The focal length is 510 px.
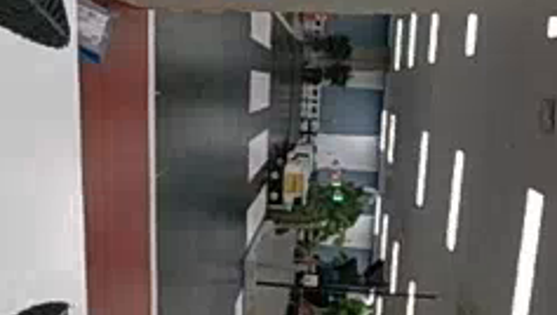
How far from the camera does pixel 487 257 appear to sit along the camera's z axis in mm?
5302

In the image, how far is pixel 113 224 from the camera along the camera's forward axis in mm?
2571

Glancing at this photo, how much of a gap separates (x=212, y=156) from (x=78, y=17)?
9.261ft

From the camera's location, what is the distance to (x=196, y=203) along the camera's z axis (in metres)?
4.209

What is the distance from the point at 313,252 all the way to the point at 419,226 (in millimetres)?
2827

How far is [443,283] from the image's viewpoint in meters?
6.813

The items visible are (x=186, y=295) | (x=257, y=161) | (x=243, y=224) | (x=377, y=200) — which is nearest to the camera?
(x=186, y=295)

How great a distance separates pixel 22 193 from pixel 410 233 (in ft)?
30.025

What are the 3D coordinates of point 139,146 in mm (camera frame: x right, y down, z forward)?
(-797, -59, 2914)

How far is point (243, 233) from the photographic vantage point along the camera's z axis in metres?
6.614

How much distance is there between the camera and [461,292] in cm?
606.0

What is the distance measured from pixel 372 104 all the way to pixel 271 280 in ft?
17.000

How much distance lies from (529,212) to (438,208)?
3279mm

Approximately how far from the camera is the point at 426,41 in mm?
9167

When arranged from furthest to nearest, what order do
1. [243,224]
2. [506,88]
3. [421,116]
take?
1. [421,116]
2. [243,224]
3. [506,88]

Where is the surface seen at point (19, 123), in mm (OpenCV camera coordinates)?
(-229, -30, 447)

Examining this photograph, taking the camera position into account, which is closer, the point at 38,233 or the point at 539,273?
the point at 38,233

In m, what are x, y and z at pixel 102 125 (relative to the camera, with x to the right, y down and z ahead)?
(-0.841, -0.150, 2.419)

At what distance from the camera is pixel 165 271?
3446 mm

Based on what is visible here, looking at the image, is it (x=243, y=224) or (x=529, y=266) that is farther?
(x=243, y=224)

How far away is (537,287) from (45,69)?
14.333 feet

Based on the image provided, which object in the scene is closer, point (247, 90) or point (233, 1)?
point (233, 1)

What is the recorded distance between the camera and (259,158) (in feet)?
26.086
